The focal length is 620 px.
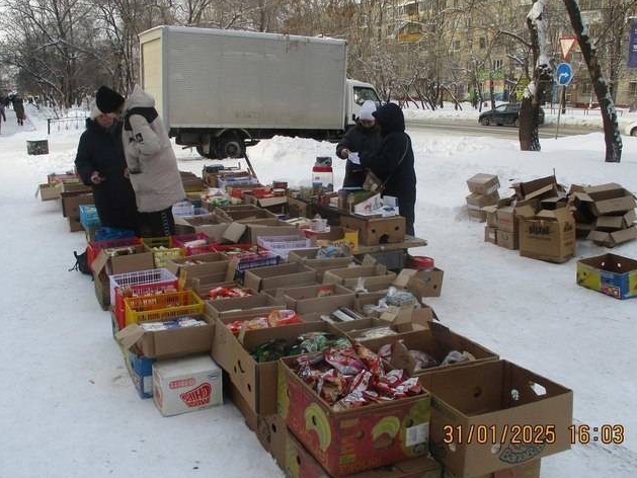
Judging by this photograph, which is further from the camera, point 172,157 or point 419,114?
point 419,114

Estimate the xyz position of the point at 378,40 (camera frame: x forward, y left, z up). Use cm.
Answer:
(1029, -99, 332)

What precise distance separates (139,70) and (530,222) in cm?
1253

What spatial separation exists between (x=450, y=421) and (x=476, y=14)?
14.1m

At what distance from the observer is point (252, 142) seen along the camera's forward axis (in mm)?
16876

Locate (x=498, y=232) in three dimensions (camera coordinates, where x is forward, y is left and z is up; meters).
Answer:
(7.53, -2.17, 0.08)

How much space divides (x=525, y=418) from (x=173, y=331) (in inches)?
75.7

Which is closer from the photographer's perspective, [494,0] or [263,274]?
[263,274]

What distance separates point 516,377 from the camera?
2.89m

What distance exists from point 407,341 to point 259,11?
71.6 feet

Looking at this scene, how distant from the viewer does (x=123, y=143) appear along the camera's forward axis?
544cm

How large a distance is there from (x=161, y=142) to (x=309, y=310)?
7.32 feet

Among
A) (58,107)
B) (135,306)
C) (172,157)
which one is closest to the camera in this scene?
(135,306)

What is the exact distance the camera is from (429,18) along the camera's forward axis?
41.2 feet

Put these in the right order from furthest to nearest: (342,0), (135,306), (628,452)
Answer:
1. (342,0)
2. (135,306)
3. (628,452)

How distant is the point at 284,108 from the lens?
16429 millimetres

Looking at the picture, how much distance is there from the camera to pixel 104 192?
5.71 meters

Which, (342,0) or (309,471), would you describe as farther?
(342,0)

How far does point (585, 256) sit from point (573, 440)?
4.17m

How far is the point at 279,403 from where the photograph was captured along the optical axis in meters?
2.89

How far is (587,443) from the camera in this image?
3.23m

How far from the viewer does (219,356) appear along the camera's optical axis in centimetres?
349

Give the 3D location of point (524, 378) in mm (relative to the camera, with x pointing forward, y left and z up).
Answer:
(2832, -926, -627)
